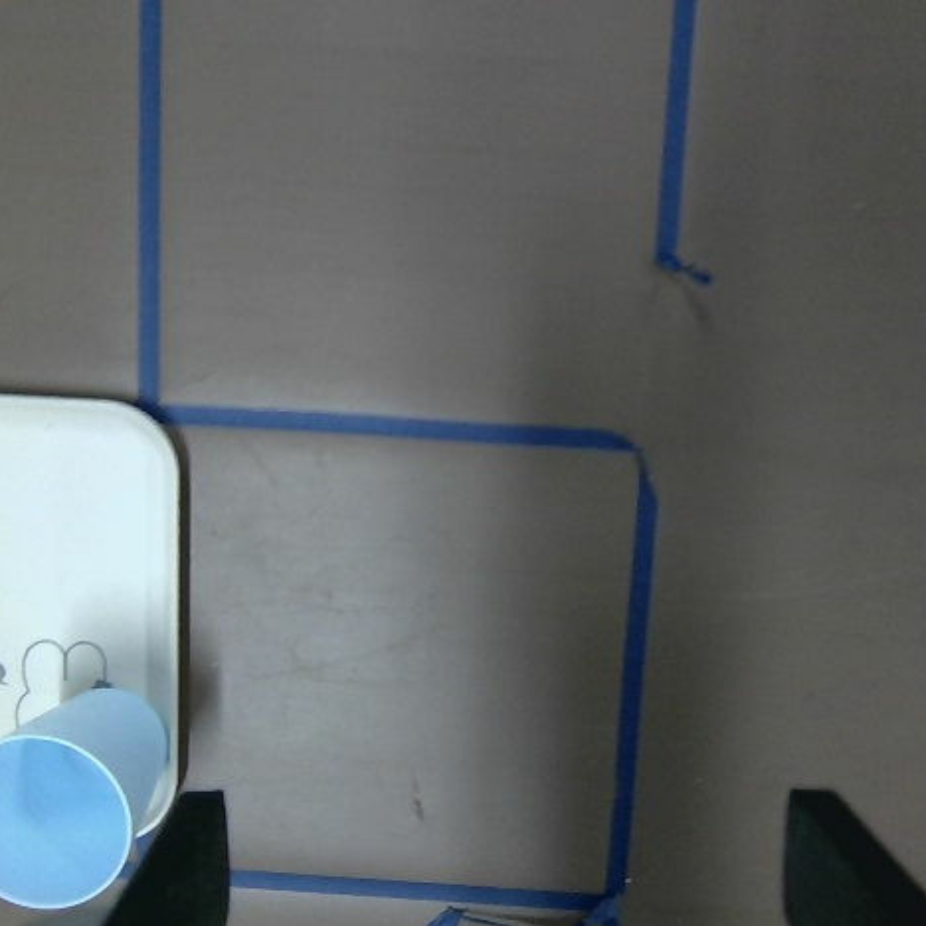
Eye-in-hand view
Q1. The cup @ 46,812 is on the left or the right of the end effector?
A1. left

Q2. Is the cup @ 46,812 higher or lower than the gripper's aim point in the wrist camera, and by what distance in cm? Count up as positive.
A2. -12.9

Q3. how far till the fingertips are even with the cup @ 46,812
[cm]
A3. 25.6

